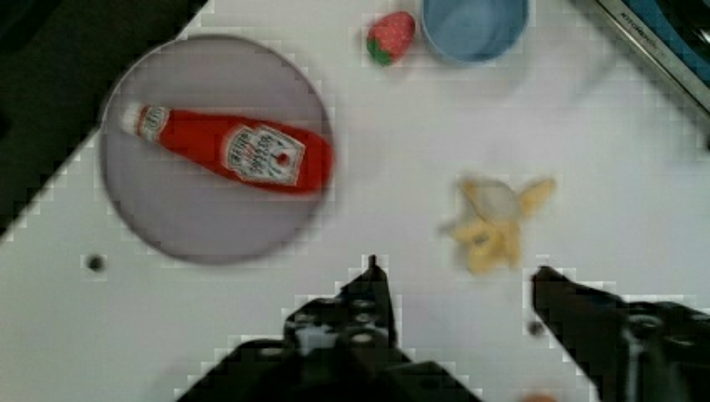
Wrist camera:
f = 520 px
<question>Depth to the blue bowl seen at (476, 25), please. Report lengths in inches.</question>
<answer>approximately 22.0 in</answer>
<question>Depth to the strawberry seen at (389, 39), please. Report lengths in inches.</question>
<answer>approximately 21.7 in</answer>
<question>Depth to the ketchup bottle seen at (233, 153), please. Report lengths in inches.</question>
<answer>approximately 20.8 in</answer>
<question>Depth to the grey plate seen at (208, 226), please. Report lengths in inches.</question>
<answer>approximately 22.1 in</answer>
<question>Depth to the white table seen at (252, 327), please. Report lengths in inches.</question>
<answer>approximately 22.1 in</answer>
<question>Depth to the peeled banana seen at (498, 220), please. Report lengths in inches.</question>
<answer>approximately 22.2 in</answer>
